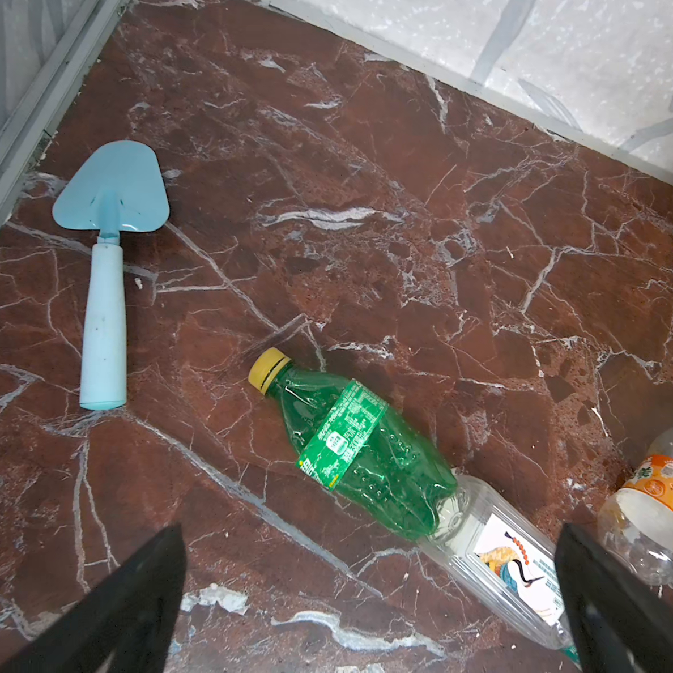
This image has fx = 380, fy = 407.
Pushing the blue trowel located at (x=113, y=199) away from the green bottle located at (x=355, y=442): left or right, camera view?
Left

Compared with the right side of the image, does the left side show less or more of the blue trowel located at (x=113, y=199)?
More

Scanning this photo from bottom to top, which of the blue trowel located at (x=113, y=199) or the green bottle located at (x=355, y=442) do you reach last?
The blue trowel

